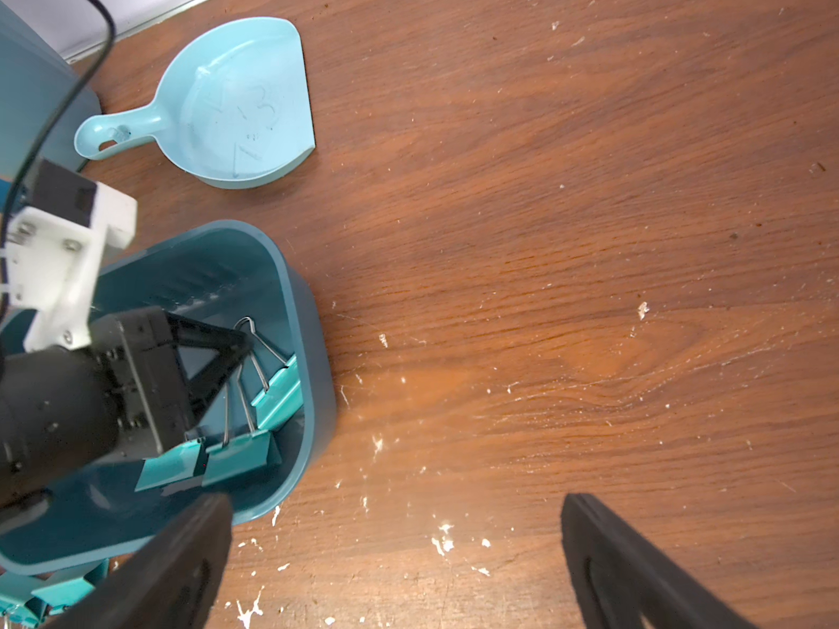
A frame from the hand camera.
Right or left? Which way must the light blue dustpan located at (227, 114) be moved for it to appear horizontally centred in the photo?

Right.

Which horizontal direction does the light blue dustpan take toward the binder clip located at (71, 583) in this image, right or left?

Left.

Would the gripper fingertips undershoot the light blue dustpan given a forward move of 5.1 in? Yes or no?

Yes.

For the light blue dustpan to reach the binder clip, which vertical direction in the image does it need to move?

Down.

Is it true that advancing the gripper 1.8 in would make its fingertips overshoot the binder clip? Yes or no?

No.

